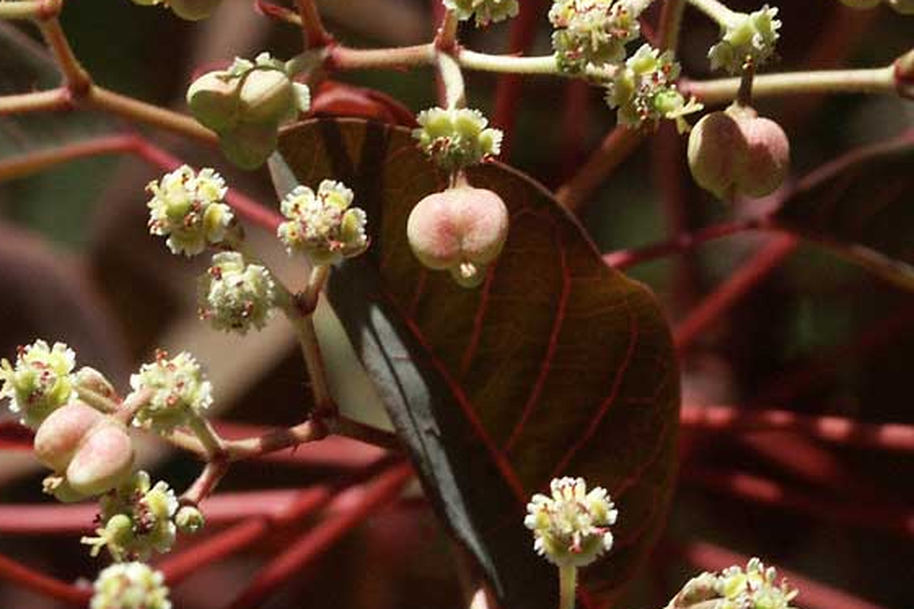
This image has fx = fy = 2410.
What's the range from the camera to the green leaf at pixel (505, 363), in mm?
177 millimetres
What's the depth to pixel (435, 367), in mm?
175 millimetres
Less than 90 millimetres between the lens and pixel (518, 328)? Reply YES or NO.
NO
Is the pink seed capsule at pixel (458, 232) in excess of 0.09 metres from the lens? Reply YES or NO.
YES
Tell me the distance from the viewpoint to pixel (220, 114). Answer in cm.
16.1 centimetres
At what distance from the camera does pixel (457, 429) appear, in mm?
175 millimetres
